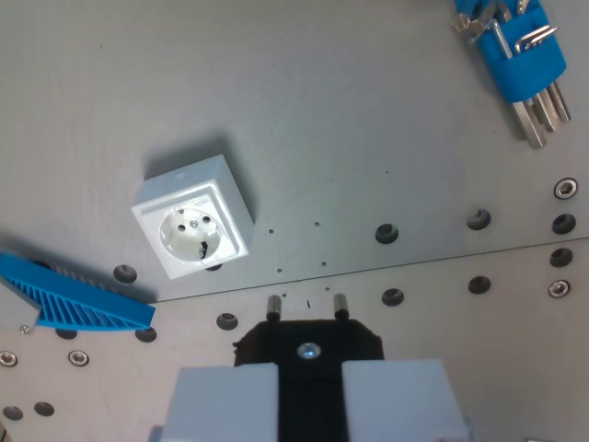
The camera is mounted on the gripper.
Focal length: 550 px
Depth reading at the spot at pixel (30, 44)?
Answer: 362 mm
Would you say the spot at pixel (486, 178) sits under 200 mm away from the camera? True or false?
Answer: false
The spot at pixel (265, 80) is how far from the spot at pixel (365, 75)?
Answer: 69 mm
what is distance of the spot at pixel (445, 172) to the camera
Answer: 409 mm
